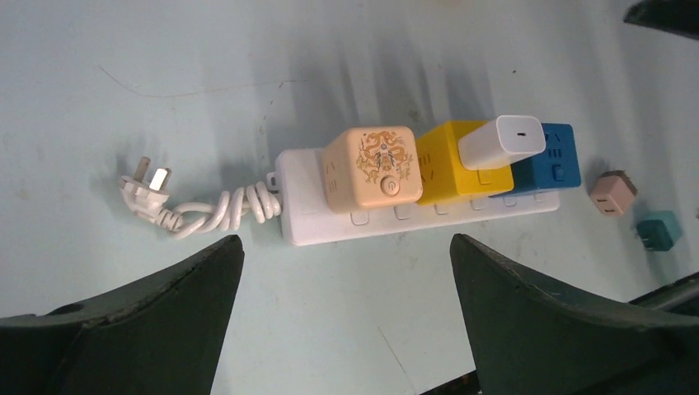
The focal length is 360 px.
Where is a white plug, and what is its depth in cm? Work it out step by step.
Location: (508, 140)
Opposite edges: (460, 157), (541, 126)
Apparent size = sqrt((541 - 460)**2 + (157 - 126)**2) = 87 px
Physical size ~ 5.9 cm
Distance = focal length * physical size / apparent size = 360 * 5.9 / 87 = 24.4 cm
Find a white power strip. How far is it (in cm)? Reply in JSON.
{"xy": [311, 225], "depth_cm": 28.3}
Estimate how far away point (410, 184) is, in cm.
25.3
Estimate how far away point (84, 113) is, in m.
0.263
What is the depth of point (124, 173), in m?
0.268
